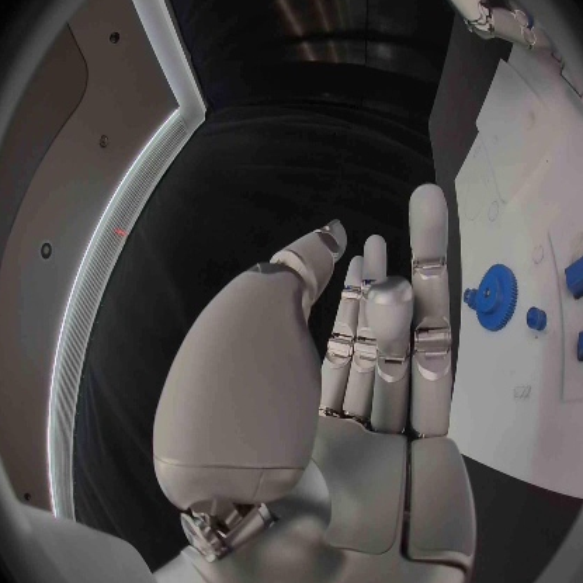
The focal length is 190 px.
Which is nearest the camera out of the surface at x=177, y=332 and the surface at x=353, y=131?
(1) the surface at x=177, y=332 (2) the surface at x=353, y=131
1

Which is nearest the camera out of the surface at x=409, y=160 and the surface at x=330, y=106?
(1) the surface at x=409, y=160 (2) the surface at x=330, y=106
1

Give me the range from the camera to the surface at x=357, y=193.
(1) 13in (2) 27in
2

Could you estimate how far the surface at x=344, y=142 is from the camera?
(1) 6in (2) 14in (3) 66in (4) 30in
4

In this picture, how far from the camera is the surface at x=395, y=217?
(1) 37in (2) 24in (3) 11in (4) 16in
2

